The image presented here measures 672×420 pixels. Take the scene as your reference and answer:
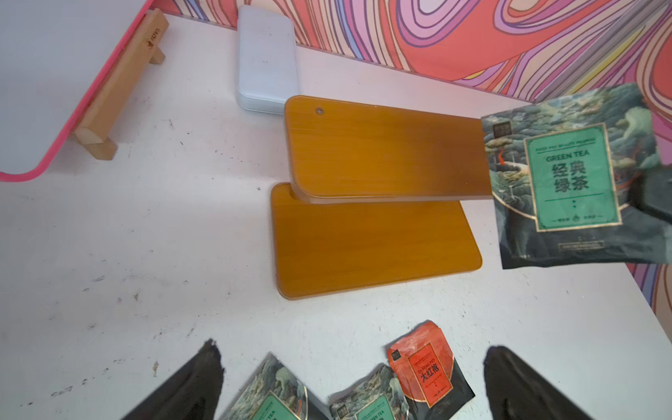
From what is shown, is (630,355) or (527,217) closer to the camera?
(527,217)

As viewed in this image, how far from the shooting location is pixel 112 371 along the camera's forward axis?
0.784ft

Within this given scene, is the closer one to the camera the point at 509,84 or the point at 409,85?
the point at 409,85

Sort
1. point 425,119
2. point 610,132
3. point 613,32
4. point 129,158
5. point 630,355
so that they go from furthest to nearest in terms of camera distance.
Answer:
point 613,32 → point 630,355 → point 129,158 → point 425,119 → point 610,132

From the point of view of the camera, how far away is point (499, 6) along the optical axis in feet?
1.701

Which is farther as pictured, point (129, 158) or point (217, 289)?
point (129, 158)

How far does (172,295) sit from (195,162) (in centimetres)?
14.8

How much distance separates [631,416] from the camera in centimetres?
35.8

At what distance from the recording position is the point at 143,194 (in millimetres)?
309

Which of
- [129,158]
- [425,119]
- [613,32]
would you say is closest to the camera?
[425,119]

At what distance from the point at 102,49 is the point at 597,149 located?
16.98 inches

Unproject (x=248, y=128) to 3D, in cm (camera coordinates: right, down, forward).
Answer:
(-12.0, -10.6, 38.8)

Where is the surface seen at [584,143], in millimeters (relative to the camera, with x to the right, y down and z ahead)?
(135, -34, 141)

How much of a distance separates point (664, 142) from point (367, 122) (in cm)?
68.1

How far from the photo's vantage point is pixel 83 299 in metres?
0.255

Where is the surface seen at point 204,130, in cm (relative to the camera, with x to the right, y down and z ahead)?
(-16.9, -9.7, 36.6)

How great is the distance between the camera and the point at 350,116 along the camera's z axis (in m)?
0.242

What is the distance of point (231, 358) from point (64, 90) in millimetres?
271

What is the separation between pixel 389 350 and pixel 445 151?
0.690 feet

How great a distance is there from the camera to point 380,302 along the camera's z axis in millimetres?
330

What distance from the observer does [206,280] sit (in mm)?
288

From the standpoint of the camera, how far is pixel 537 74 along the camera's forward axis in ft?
2.160

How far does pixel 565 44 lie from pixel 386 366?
764mm
